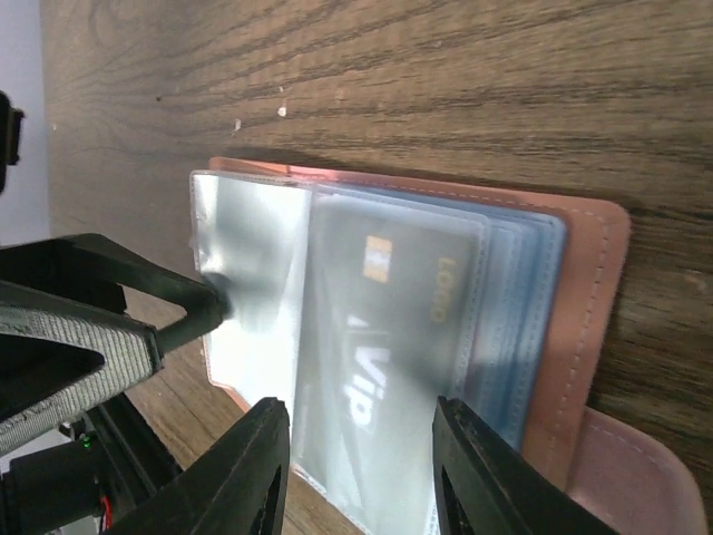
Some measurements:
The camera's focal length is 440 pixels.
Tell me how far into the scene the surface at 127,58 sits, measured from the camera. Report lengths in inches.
Close to 10.9 in.
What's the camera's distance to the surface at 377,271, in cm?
Roughly 11.1 cm from the viewpoint.
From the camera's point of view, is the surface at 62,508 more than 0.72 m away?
no
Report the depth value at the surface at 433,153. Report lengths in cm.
I'd say 11.1 cm.
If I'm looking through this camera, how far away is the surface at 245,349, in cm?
I'd say 17.1 cm.
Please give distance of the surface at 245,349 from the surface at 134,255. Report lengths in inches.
About 2.5 in, straight-line.
